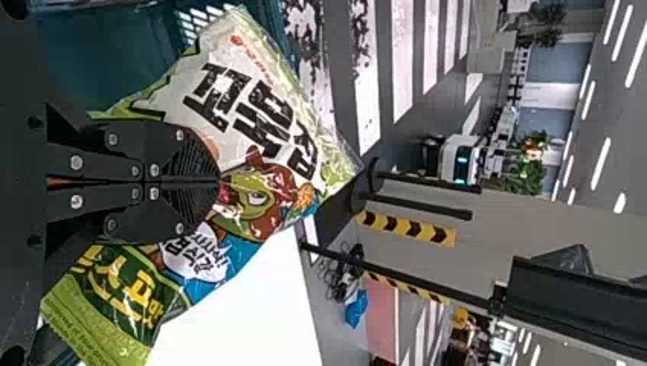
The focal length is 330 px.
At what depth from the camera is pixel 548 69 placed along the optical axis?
1119.6cm

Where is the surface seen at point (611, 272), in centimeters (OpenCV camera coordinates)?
(172.8, 54.7, 197.2)

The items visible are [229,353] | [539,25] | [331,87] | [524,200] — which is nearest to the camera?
[229,353]

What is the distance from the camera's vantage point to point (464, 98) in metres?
5.991

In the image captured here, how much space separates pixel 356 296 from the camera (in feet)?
9.729

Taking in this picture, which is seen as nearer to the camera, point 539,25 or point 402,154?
point 402,154

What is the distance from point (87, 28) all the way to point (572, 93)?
14118mm

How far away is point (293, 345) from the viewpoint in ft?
2.498

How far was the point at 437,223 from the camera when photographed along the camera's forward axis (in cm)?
254.4

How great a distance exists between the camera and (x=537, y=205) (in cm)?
263.4

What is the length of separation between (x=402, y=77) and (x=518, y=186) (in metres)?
7.544

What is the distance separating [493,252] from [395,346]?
307.4 centimetres

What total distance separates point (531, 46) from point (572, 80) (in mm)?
1802

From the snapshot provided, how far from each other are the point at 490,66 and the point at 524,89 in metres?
7.614

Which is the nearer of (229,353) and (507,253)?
(229,353)

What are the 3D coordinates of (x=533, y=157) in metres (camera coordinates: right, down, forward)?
(5.741, -0.648, 9.003)

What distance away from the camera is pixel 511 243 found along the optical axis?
2.294 m

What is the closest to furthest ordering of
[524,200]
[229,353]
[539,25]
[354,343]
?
[229,353] → [524,200] → [354,343] → [539,25]

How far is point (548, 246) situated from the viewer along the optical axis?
222.8 centimetres

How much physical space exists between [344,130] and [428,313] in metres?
5.338

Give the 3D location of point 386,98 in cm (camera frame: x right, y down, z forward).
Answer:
(55.6, -73.3, 291.5)

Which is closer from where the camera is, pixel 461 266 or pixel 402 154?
pixel 461 266

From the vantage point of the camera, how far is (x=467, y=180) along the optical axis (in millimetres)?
3861
